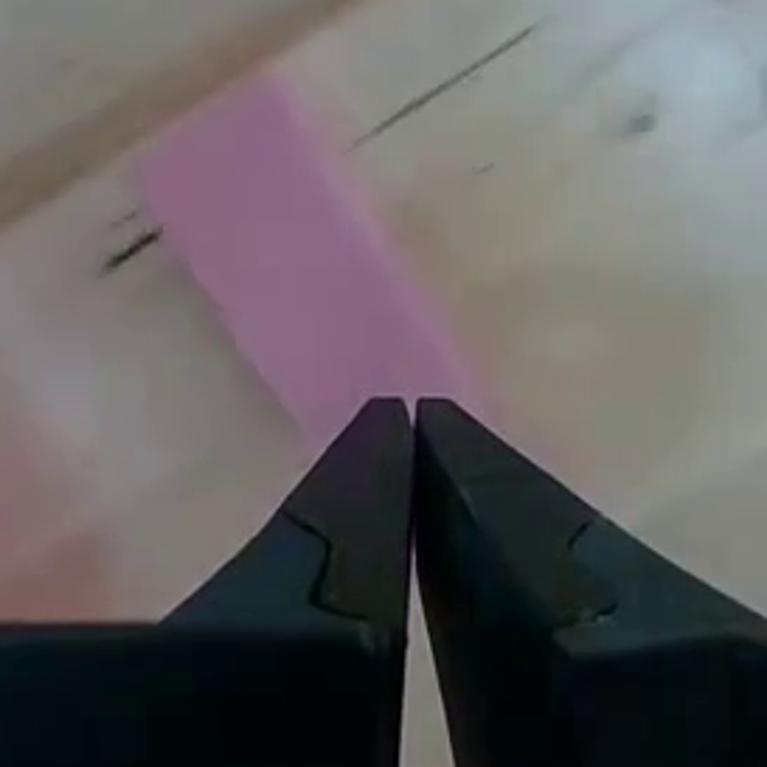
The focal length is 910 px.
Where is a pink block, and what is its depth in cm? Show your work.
Pixel: (265, 220)
Edges: (228, 329), (380, 228)
Size in pixels = √((380 - 228)² + (329 - 228)²) = 182 px
Physical size ≈ 2.6 cm
Depth = focal length × physical size / size in pixels = 910 × 2.6 / 182 = 13.0 cm
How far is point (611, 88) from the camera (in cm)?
12.5
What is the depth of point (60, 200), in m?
0.129
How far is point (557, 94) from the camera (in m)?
0.125
